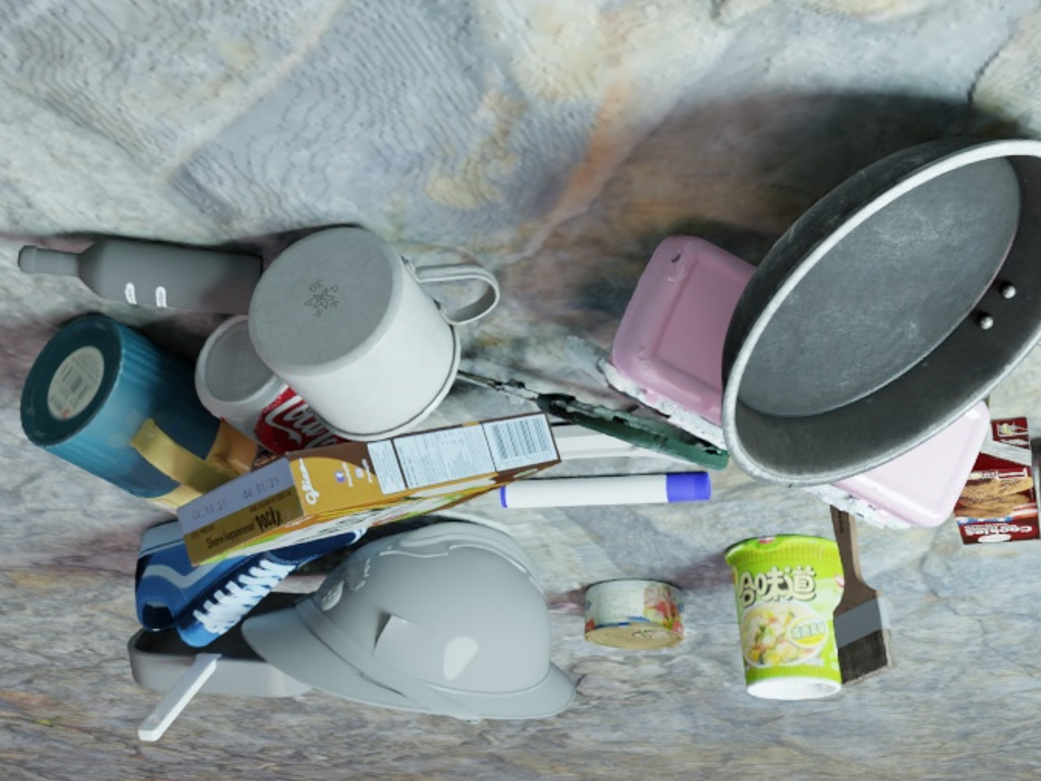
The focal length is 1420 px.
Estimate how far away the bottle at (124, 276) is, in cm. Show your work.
Opposite edges: (18, 259), (254, 288)
Real size parallel to the image plane ≈ 11.5 cm
Size in the image = sqrt((254 - 18)^2 + (288 - 259)^2) = 238 px
Distance from the camera = focal length * real size / size in the image = 1420 * 11.5 / 238 = 68.6 cm
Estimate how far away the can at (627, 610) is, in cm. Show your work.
Opposite edges: (584, 614), (680, 614)
Real size parallel to the image plane ≈ 8.2 cm
Size in the image = 680 - 584 = 96 px
Distance from the camera = focal length * real size / size in the image = 1420 * 8.2 / 96 = 121.3 cm
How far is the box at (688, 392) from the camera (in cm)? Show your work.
Opposite edges: (631, 295), (966, 483)
Real size parallel to the image plane ≈ 19.4 cm
Size in the image = sqrt((966 - 631)^2 + (483 - 295)^2) = 384 px
Distance from the camera = focal length * real size / size in the image = 1420 * 19.4 / 384 = 71.7 cm
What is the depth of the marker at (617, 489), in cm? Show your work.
Opposite edges: (498, 496), (711, 486)
Real size parallel to the image plane ≈ 14.5 cm
Size in the image = sqrt((711 - 498)^2 + (496 - 486)^2) = 213 px
Distance from the camera = focal length * real size / size in the image = 1420 * 14.5 / 213 = 96.7 cm
